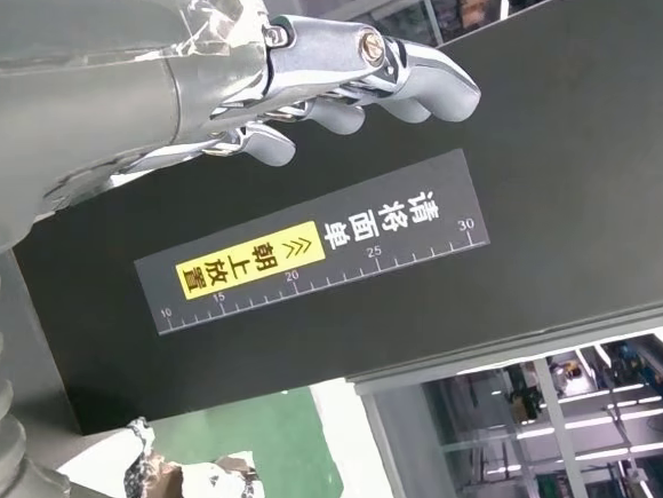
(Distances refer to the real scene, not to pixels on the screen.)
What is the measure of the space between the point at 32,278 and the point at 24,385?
0.066 metres

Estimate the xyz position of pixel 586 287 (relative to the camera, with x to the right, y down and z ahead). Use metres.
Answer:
(0.114, 0.017, 0.217)

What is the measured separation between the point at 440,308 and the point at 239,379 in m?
0.120

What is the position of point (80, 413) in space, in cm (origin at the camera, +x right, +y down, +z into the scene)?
(-16.2, 10.6, 31.6)

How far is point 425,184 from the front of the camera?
0.752 ft

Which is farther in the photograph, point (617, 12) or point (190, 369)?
point (190, 369)

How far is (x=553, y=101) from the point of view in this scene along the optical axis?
20.8 cm

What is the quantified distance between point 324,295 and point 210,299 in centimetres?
6.7

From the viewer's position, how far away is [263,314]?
0.871 ft

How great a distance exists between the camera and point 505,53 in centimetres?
21.1

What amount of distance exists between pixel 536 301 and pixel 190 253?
18.0 cm

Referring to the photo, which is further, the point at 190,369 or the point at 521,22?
the point at 190,369

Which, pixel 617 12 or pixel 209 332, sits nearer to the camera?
pixel 617 12

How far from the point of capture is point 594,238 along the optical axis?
0.213m

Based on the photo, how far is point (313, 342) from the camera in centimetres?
25.9

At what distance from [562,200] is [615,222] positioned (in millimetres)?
24

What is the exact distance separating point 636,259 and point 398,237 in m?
0.103

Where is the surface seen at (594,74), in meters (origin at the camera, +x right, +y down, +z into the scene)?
(0.109, -0.072, 0.202)

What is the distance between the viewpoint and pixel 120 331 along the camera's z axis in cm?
29.7

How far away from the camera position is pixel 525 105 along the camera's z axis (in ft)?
0.695

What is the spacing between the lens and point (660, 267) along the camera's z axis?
0.683 feet
